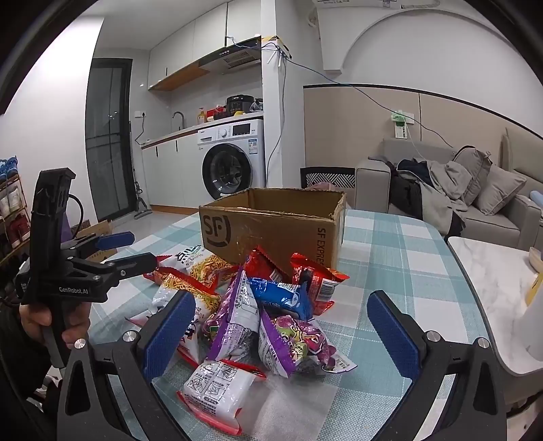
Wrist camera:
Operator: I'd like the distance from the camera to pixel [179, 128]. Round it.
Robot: roughly 8 ft
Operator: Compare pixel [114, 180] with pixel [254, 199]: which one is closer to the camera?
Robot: pixel [254, 199]
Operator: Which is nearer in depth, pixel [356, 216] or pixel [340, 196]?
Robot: pixel [340, 196]
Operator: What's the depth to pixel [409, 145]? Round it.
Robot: roughly 5 ft
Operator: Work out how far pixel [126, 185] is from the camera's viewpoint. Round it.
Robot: roughly 7 ft
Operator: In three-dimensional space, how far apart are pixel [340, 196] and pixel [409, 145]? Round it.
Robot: roughly 5 ft
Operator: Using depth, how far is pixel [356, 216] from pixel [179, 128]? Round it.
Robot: roughly 9 ft
